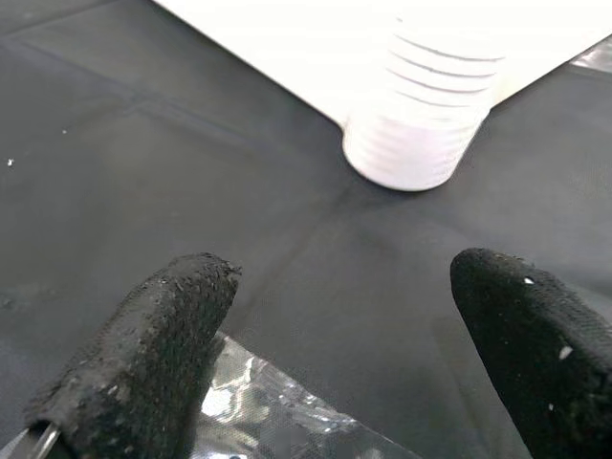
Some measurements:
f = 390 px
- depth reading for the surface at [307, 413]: 11.7 centimetres
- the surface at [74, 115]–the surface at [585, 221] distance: 27.4 centimetres
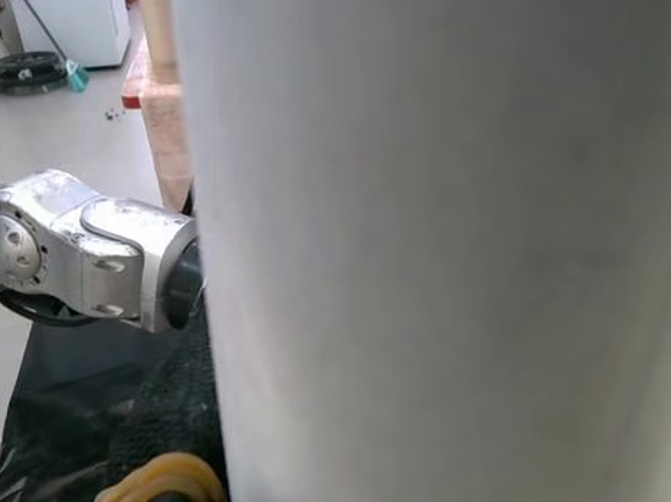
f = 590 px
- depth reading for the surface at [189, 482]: 6.5 centimetres
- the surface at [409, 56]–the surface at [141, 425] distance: 5.1 centimetres
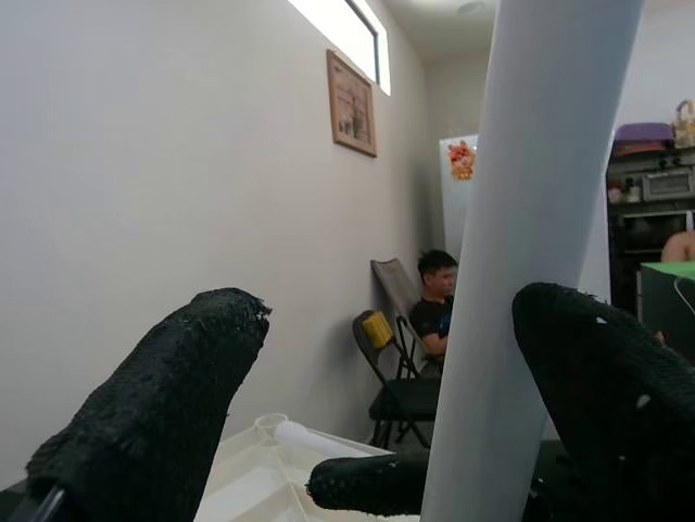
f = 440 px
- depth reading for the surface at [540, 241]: 9.9 centimetres
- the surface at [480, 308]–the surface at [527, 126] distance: 4.3 centimetres
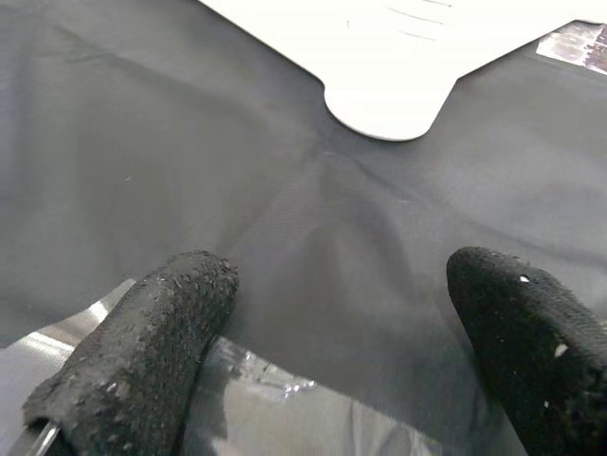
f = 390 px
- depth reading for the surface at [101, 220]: 12.3 centimetres
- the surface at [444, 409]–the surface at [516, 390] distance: 2.8 centimetres
